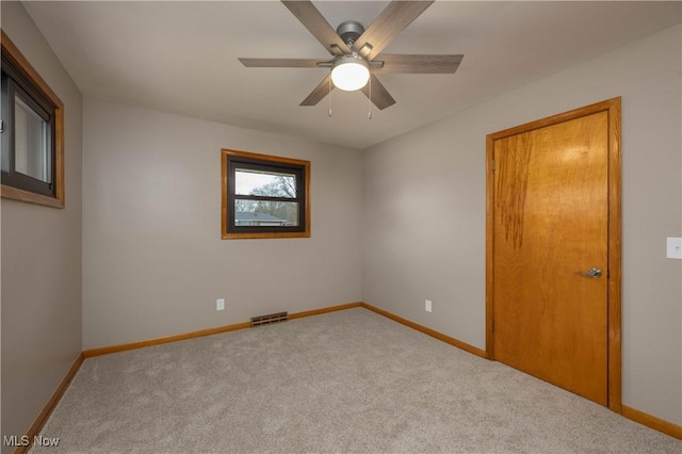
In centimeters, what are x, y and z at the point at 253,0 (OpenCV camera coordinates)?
(-46, -119, 154)

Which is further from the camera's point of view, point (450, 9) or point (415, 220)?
point (415, 220)

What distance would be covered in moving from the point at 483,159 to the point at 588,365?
71.3 inches

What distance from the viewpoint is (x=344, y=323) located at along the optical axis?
370 centimetres

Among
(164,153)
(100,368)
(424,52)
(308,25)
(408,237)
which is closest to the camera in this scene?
(308,25)

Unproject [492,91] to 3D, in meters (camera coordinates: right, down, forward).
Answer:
(1.32, -1.18, 2.54)

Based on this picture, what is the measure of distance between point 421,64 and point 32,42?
2289 mm

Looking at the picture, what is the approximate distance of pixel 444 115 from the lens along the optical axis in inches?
122

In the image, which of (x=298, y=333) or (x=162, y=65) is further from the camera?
(x=298, y=333)

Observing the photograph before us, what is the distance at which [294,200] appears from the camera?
3961 mm

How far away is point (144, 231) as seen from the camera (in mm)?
2977

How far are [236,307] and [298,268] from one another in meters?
0.92

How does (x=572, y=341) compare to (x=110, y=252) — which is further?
(x=110, y=252)

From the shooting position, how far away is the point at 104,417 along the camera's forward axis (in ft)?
6.16

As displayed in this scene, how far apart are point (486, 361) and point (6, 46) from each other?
3.87 m

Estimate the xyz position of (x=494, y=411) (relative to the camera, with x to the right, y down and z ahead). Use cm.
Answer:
(102, 122, 194)

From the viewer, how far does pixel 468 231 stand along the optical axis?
2.91 meters

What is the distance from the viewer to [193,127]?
3213 mm

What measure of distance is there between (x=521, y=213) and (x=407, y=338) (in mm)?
1716

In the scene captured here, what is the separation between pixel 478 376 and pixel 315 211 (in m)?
2.66

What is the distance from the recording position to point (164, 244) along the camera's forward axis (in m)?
3.08

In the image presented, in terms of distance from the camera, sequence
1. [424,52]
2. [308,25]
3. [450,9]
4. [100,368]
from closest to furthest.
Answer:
1. [308,25]
2. [450,9]
3. [424,52]
4. [100,368]

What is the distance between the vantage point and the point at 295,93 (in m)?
2.58
